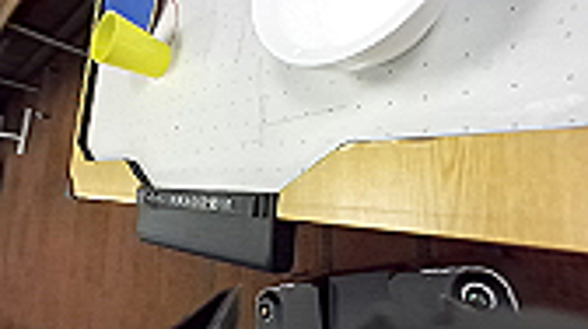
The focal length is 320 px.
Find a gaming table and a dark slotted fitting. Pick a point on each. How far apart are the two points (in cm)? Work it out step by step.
Gaming table: at (369, 124), depth ~ 22.6 cm
Dark slotted fitting: at (211, 222), depth ~ 31.8 cm
Offset across the image ~ 16.1 cm
Depth offset = 31.8 - 22.6 = 9.2 cm
Distance = sqrt(offset across the image**2 + depth offset**2) = sqrt(16.1**2 + 9.2**2) = 18.5 cm
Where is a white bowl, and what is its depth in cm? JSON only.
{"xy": [344, 29], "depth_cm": 25.3}
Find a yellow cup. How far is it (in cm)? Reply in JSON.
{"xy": [131, 47], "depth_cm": 40.4}
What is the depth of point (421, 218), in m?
0.186
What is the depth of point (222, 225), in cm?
30.4
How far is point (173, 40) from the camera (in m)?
0.425
